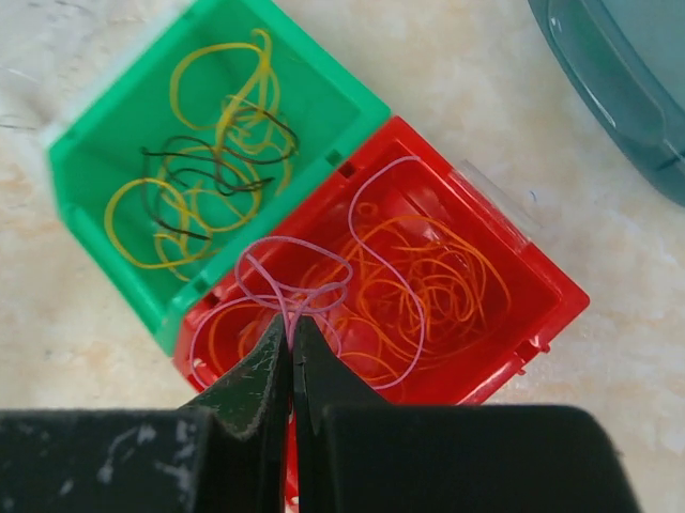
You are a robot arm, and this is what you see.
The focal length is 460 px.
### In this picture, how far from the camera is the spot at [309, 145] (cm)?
Approximately 27.0 centimeters

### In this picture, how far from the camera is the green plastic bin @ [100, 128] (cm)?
Approximately 24.0 centimeters

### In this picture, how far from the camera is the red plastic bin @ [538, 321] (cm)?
Approximately 20.2 centimeters

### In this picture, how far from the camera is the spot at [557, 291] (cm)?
Approximately 20.2 centimeters

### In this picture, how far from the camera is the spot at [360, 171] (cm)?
Approximately 21.6 centimeters

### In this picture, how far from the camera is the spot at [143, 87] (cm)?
Approximately 24.1 centimeters

